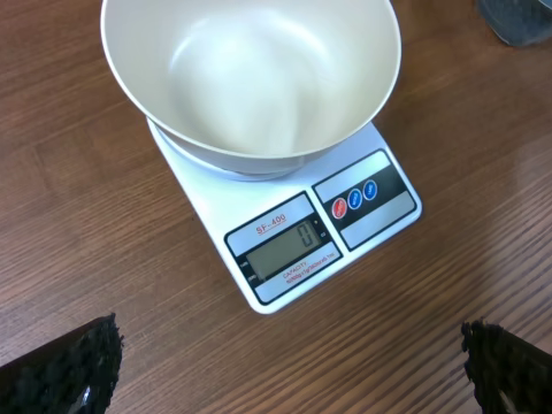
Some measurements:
[INFO] distance from fingertips to the white scale near [297, 223]: 172 millimeters
